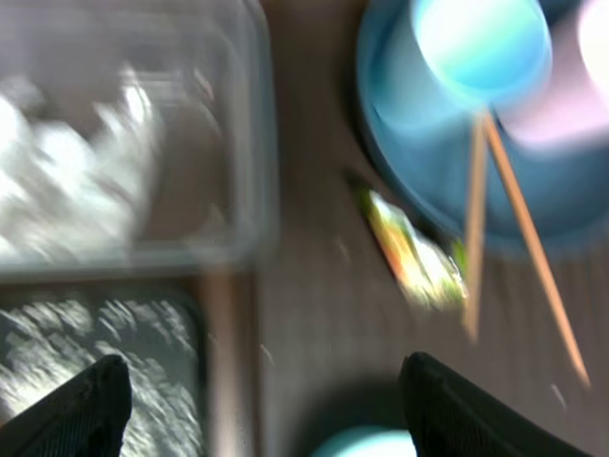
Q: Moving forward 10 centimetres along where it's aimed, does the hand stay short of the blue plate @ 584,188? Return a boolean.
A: True
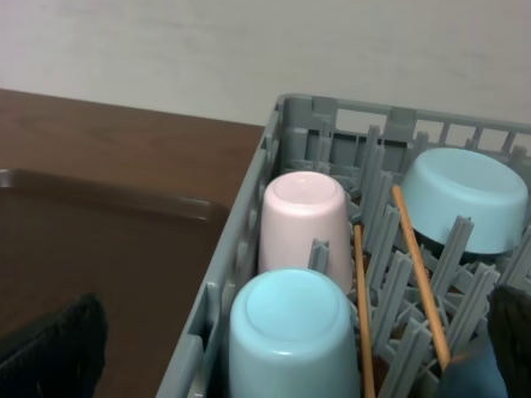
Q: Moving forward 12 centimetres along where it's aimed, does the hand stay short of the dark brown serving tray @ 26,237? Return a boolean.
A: True
